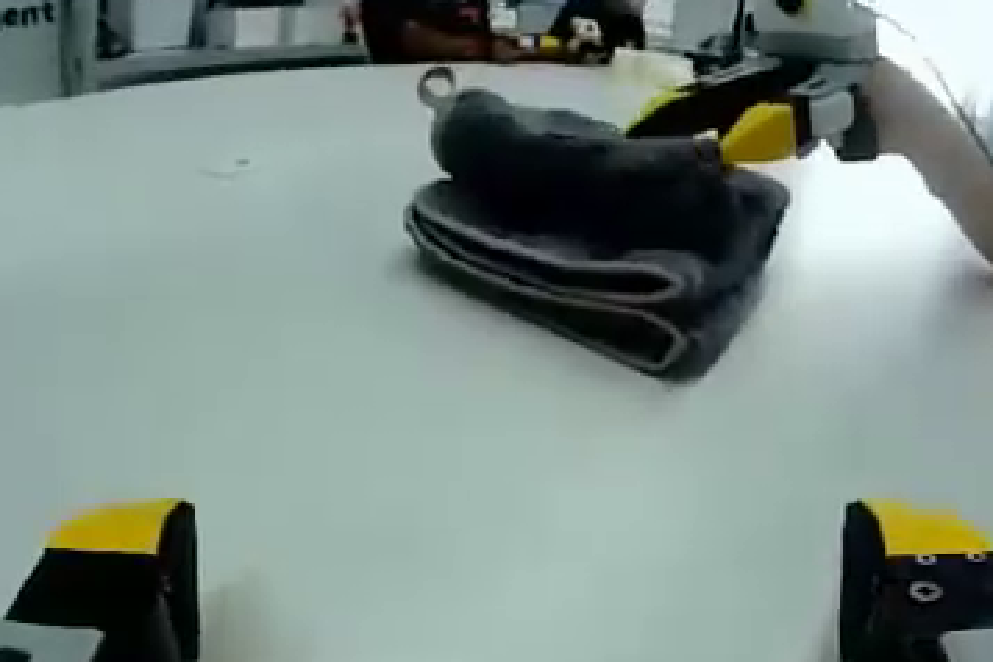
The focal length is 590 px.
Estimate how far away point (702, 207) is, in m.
0.25
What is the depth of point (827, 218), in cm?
48.3
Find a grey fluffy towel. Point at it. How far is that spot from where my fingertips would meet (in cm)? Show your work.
Where the fingertips would meet: pixel (503, 479), depth ≈ 12.4 cm
Grey fluffy towel: pixel (602, 237), depth ≈ 26.4 cm
Ahead = object depth − fingertip depth = 26.4 − 12.4 = 14.0 cm
Right of the fingertips ≈ 4.2 cm
Down from the fingertips ≈ -5.7 cm
Straight-line distance = √(ahead² + right² + down²) = √(14.0² + 4.2² + (-5.7)²) = 15.7 cm
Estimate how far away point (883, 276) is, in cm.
36.0
